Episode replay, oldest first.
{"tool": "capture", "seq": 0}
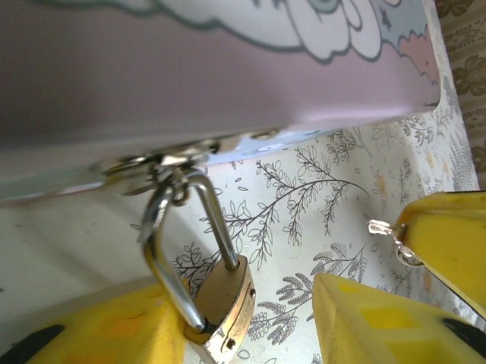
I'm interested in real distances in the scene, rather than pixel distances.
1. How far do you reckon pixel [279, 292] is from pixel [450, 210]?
Around 3.1 inches.
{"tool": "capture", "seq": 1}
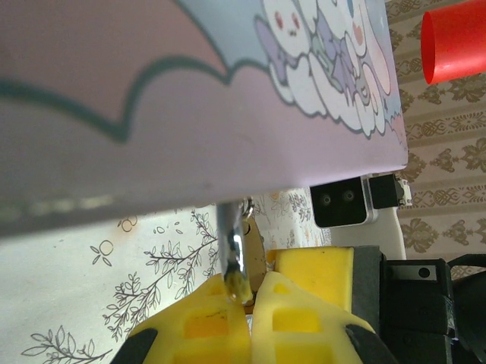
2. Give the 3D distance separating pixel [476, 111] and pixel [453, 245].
Around 10.4 inches.
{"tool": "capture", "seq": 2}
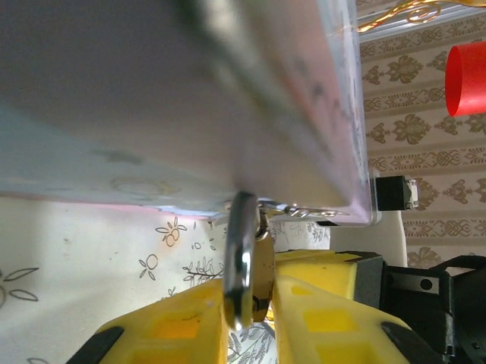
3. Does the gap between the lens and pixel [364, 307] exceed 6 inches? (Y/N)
N.
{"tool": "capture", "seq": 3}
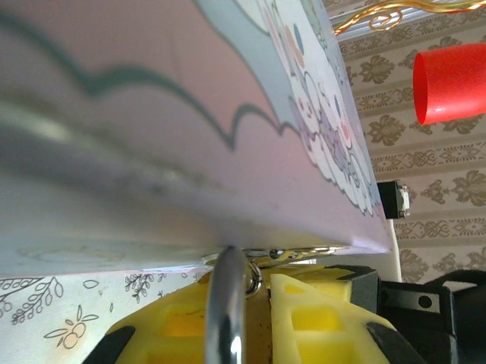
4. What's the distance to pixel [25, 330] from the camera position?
Around 3.5 inches.
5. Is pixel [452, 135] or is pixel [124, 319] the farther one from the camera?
Pixel [452, 135].
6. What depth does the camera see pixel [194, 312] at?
Around 2.8 inches.
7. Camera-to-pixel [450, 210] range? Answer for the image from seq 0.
Around 4.5 inches.
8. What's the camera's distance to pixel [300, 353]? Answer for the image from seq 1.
Around 2.3 inches.
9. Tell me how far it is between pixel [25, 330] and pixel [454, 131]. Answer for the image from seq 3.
Around 27.4 inches.
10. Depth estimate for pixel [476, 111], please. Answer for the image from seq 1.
Around 22.3 inches.
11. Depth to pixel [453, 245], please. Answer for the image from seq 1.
Around 21.9 inches.
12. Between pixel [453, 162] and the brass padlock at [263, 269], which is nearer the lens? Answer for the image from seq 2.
The brass padlock at [263, 269].
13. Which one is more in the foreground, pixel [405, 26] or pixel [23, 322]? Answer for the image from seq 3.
Pixel [23, 322].
